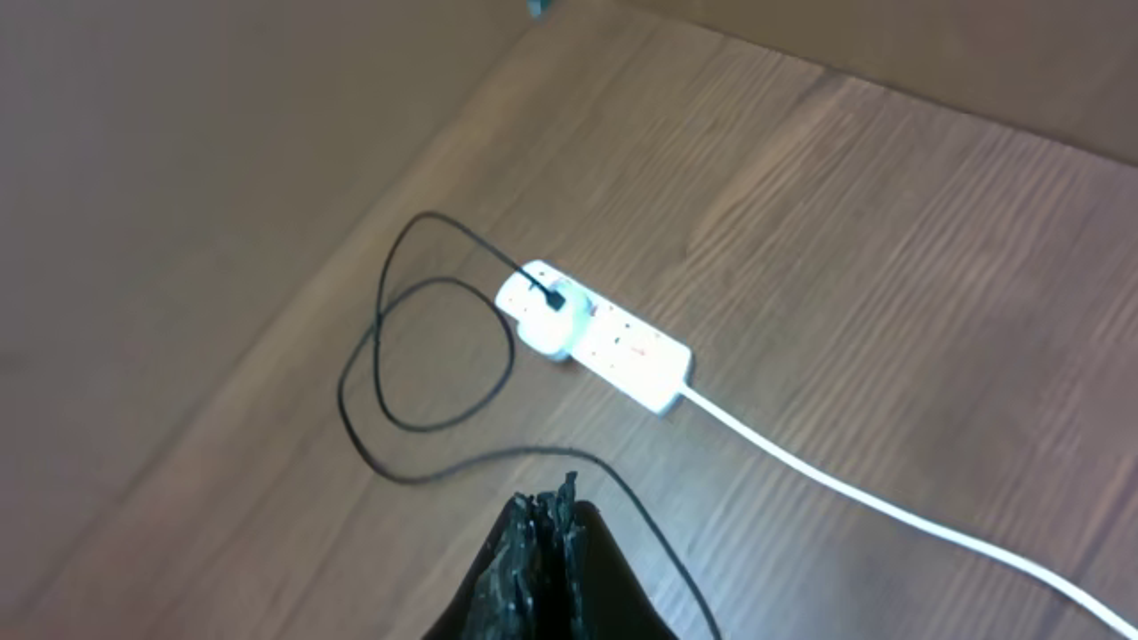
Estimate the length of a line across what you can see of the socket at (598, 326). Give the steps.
True size ≈ 6.3 cm
Edges: (579, 361), (612, 304)
Apparent size = √((612 - 579)² + (361 - 304)²) = 66 px
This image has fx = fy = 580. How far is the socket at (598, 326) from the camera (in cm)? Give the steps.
Depth = focal length · true size / apparent size = 580 · 6.3 / 66 = 55.4 cm
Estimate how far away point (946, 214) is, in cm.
51.4
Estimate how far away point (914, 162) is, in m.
0.54
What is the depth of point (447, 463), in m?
0.57
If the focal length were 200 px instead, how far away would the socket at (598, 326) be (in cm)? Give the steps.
Depth = focal length · true size / apparent size = 200 · 6.3 / 66 = 19.1 cm
